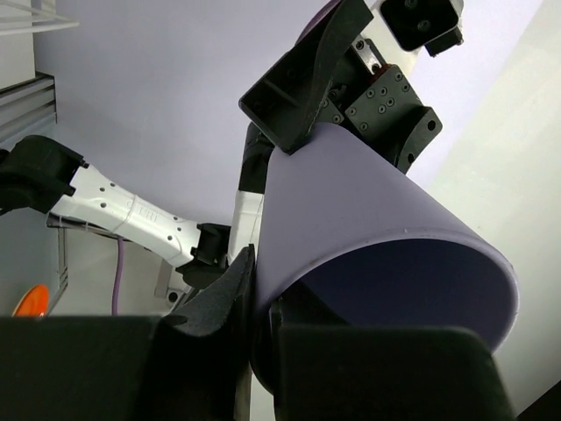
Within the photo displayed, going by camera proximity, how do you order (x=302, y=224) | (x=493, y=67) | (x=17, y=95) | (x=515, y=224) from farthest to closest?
(x=515, y=224) > (x=493, y=67) > (x=17, y=95) > (x=302, y=224)

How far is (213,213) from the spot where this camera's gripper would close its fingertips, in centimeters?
70.5

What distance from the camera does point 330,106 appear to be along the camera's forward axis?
236mm

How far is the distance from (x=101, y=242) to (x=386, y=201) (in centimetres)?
96.2

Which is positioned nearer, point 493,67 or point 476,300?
point 476,300

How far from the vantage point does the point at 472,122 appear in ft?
2.683

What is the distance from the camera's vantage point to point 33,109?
1.954 ft

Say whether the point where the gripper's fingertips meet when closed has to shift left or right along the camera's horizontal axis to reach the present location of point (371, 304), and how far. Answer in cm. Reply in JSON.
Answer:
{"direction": "right", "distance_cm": 4.8}

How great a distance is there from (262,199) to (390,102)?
20.3 cm

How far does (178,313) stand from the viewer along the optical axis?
0.077m

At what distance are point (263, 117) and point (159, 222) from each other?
35.2cm

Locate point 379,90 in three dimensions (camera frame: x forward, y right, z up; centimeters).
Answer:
(24.1, 7.1, 8.6)

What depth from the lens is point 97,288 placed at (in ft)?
3.275

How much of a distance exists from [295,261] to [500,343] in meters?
0.079

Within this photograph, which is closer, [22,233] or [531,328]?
[22,233]

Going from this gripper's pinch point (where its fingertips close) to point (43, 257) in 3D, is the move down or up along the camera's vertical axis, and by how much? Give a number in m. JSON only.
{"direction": "down", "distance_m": 0.082}

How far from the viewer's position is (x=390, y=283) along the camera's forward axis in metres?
0.159

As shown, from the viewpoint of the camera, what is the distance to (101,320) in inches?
1.32

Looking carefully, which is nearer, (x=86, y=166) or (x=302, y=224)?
(x=302, y=224)

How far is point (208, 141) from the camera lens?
2.414 ft

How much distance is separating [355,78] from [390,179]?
15.4cm

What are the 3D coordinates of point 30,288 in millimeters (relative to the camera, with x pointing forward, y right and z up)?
(729, -535, -162)

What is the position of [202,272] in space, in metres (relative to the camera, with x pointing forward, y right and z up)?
(0.526, -0.118, -0.091)

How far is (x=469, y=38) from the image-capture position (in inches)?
26.50

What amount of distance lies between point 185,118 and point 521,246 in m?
1.063

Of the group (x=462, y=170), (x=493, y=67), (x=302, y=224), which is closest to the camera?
(x=302, y=224)

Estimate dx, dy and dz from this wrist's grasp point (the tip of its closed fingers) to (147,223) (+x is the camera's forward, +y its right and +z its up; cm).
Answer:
(33.6, -18.1, 0.3)
